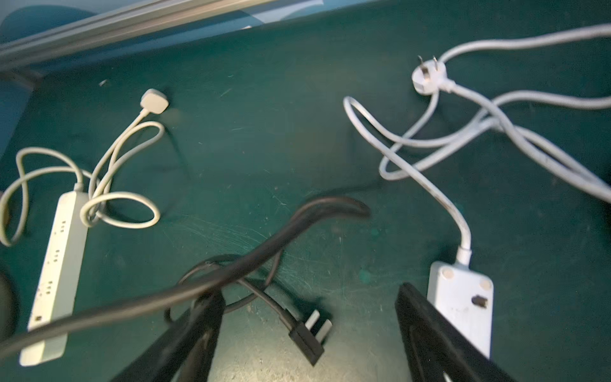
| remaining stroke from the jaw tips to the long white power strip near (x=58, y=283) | 15 centimeters |
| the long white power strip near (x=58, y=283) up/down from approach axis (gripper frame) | down 18 centimeters |
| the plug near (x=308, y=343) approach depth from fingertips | 6 centimeters |
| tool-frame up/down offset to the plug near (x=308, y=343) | down 14 centimeters |
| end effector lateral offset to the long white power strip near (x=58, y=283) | left 37 centimeters |
